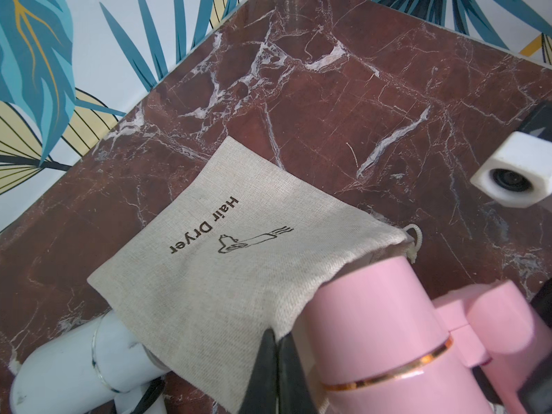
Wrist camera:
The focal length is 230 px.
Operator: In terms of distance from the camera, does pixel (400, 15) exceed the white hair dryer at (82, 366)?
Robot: yes
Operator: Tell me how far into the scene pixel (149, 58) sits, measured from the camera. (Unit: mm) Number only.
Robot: 365
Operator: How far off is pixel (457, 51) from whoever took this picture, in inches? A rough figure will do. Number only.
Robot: 12
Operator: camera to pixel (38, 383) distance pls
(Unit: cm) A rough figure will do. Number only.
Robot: 18
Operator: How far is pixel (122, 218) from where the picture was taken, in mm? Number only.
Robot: 294
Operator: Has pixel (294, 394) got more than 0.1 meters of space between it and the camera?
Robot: no
